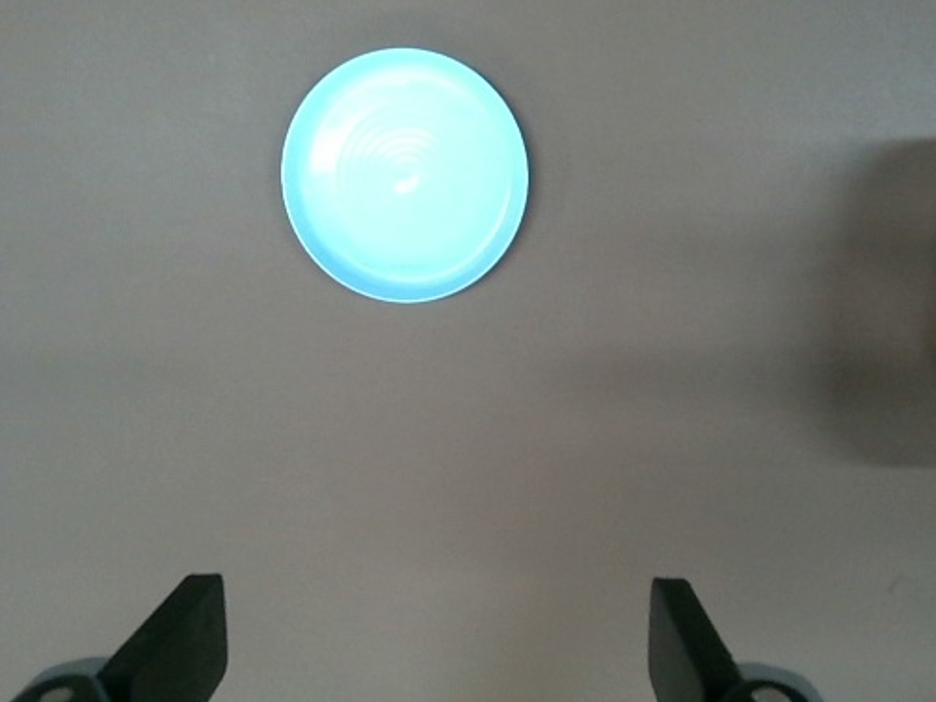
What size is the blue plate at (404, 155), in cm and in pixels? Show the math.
Actual span ≈ 18.6 cm
Edges: (404, 49), (404, 302)
Span in the image = 302 - 49 = 253 px
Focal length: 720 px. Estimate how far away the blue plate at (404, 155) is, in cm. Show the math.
Depth = focal length × actual span / span in the image = 720 × 18.6 / 253 = 52.9 cm
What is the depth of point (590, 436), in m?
0.592
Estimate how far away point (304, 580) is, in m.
0.634
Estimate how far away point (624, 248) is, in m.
0.557
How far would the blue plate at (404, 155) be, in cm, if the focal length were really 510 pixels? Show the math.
Depth = focal length × actual span / span in the image = 510 × 18.6 / 253 = 37.5 cm
